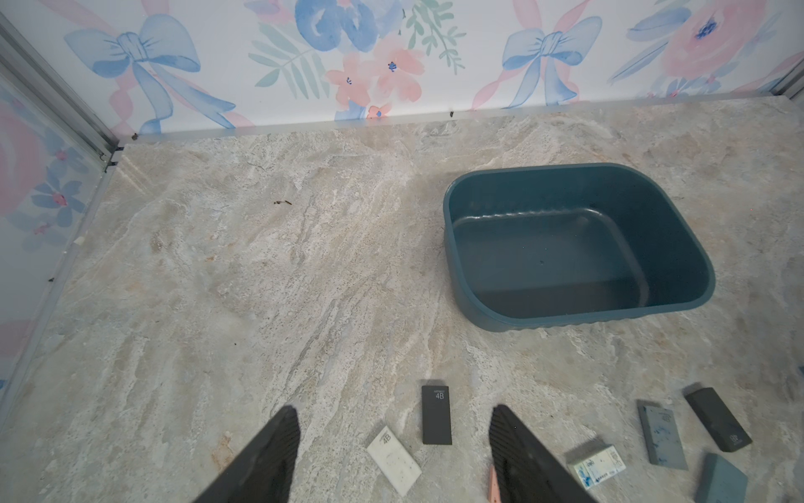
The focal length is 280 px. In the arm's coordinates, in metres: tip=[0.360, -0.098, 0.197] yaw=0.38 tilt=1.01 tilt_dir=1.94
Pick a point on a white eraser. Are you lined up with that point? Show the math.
White eraser: pixel (394, 457)
Spot straight below the gripper: (392, 428)
Offset right in the image ≈ 0.001 m
Offset up in the image ≈ -0.021 m
Image right, in the arm's axes = (cos(yaw), sin(yaw)) = (cos(0.38), sin(0.38)) = (0.929, 0.371)
Image up, in the arm's axes = (-sin(yaw), cos(yaw)) = (-0.371, 0.929)
Move = offset right * image right + offset up * image up = 0.001 * (0.929, 0.371) + (-0.021) * (-0.371, 0.929) = (0.009, -0.019) m
New position = tip + move = (0.360, -0.098) + (0.009, -0.019) = (0.369, -0.117) m
Length of the move = sqrt(0.009^2 + (-0.019)^2) = 0.021 m
Lined up (within 0.02 m)? 0.021 >= 0.02, so no
